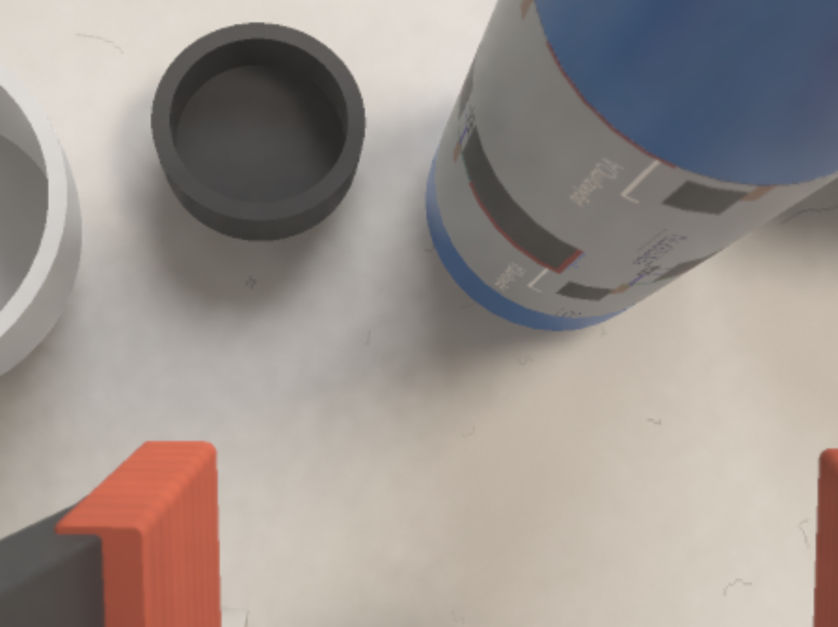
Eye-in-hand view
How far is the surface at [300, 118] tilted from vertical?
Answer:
Approximately 90 deg
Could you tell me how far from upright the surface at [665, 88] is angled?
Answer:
Approximately 0 deg
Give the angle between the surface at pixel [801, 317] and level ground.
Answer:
Approximately 0 deg
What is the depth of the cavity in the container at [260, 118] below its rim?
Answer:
Approximately 1.2cm
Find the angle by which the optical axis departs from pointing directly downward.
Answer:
Approximately 13 deg
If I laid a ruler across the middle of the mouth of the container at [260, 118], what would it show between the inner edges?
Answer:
Approximately 3.2cm
